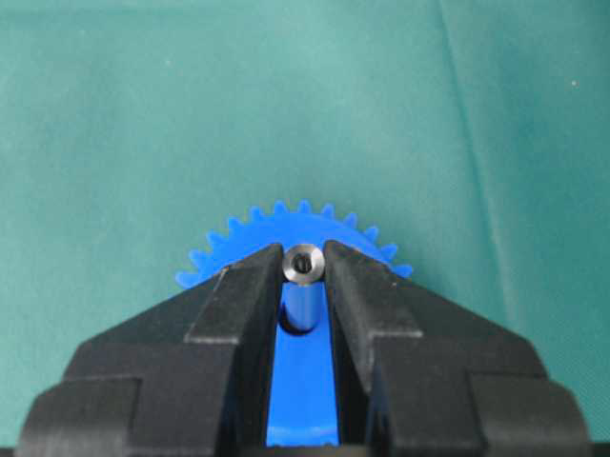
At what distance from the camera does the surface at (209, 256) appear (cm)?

19.7 centimetres

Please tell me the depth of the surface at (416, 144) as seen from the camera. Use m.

0.249 metres

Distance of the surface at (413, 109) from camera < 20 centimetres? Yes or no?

no

